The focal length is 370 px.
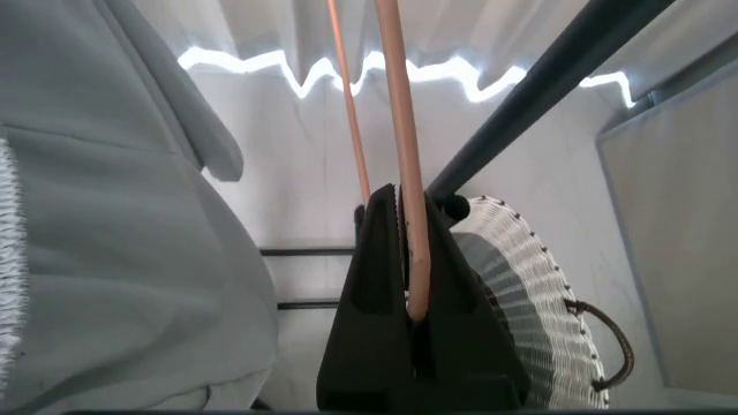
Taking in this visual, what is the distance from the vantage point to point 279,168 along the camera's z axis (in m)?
1.11

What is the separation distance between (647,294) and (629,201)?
29.3 cm

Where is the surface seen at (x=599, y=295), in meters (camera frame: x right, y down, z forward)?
(0.719, 0.270, 1.149)

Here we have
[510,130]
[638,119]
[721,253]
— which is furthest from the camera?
[638,119]

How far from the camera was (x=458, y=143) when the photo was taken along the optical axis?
1226 mm

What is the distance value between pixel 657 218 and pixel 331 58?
1.09m

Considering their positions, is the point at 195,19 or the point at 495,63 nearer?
the point at 195,19

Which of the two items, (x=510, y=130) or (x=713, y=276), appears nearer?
(x=510, y=130)

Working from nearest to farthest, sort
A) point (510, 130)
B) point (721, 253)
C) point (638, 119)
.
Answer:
point (510, 130), point (721, 253), point (638, 119)

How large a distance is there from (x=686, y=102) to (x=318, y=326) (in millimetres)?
1195

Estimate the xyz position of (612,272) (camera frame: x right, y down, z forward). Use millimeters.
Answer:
(782, 203, 1179)

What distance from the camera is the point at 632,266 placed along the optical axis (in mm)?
1182

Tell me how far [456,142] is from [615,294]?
0.69 meters

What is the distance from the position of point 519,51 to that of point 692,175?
60.6 centimetres

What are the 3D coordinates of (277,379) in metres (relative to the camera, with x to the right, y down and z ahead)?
(-0.233, 0.447, 0.973)

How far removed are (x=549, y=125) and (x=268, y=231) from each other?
100.0cm

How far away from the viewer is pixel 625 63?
49.86 inches

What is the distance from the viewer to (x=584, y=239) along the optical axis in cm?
119.5

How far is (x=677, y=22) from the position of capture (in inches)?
41.63

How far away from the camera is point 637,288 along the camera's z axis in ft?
3.84

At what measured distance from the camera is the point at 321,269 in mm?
1058

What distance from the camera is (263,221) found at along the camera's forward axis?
106.4cm

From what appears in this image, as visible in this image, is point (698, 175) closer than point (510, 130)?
No
